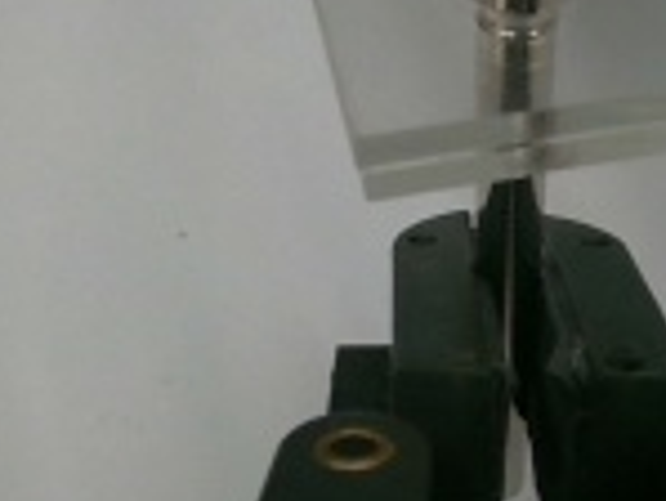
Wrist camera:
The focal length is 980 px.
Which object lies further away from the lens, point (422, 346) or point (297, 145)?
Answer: Point (297, 145)
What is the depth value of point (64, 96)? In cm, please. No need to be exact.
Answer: Around 18 centimeters
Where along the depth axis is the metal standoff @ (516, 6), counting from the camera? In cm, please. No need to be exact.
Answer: Around 8 centimeters
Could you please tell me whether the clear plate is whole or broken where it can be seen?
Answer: The part of the clear plate in view looks whole.
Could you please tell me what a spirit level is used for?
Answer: A spirit level is used to check whether a surface is perfectly horizontal or vertical.
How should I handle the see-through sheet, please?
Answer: Hold it gently by its edges and avoid scraping it, so that its clear surface doesn't get scratched.
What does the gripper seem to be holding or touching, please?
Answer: Apparently a shiny, post-like part
